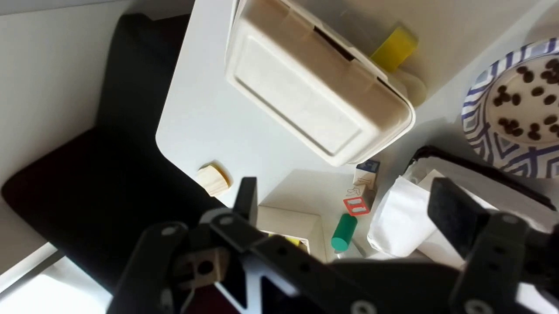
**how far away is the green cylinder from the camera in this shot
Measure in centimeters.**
In this image, the depth of the green cylinder is roughly 48.4 centimeters.

